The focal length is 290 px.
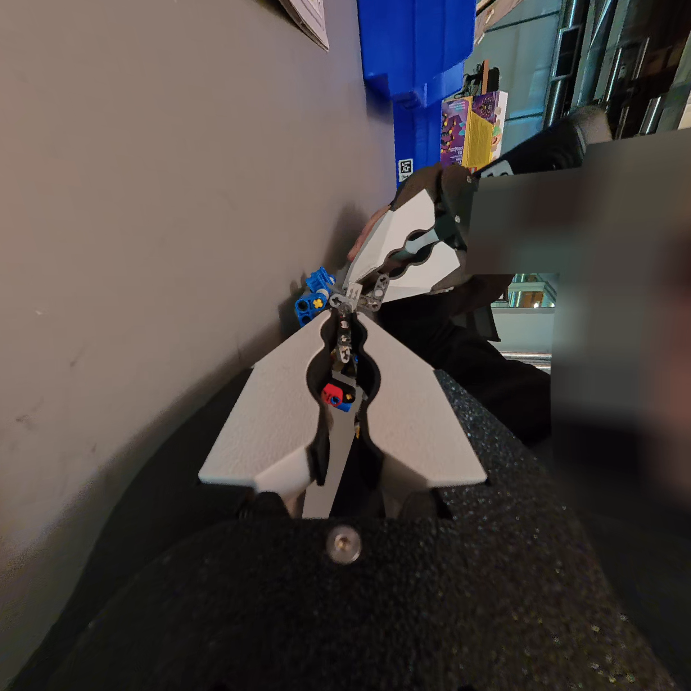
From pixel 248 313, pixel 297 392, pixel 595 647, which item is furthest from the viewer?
pixel 248 313

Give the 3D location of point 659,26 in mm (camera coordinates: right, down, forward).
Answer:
(3620, -3674, 3342)

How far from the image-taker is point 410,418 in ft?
0.261

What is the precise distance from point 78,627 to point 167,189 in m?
0.105

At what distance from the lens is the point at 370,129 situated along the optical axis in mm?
333

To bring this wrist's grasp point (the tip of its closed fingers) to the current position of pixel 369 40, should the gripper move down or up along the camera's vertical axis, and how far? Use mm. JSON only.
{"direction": "up", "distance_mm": 280}

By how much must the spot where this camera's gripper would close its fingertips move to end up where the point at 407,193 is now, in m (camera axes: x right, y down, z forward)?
(0.043, -0.092, 0.050)

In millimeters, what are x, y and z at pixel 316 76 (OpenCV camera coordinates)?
(-19, -178, 191)

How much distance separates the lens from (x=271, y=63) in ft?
0.468

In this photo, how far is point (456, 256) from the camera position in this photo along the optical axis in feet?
0.743

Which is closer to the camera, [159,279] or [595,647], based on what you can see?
[595,647]

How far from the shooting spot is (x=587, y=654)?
0.039 metres

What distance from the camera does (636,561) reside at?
209 mm

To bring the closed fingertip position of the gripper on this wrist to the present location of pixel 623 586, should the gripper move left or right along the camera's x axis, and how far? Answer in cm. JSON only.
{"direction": "right", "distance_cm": 19.1}

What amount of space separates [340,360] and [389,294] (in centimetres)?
6.5

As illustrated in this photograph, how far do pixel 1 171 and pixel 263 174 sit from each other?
0.324ft

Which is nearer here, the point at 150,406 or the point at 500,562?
the point at 500,562

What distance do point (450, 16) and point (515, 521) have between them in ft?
1.233

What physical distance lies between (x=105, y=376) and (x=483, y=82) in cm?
293.0

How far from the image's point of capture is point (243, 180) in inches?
4.93

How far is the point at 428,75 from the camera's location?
27.5 centimetres

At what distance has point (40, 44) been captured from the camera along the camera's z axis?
0.202 ft

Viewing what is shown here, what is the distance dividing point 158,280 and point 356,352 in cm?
7.8

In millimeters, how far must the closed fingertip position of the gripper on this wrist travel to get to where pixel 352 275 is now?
44

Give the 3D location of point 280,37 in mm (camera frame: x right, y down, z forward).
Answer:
(-33, -158, 149)

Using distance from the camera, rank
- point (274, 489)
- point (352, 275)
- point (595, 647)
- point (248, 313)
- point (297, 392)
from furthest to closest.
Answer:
point (352, 275)
point (248, 313)
point (297, 392)
point (274, 489)
point (595, 647)

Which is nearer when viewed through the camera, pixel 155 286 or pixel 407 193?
pixel 155 286
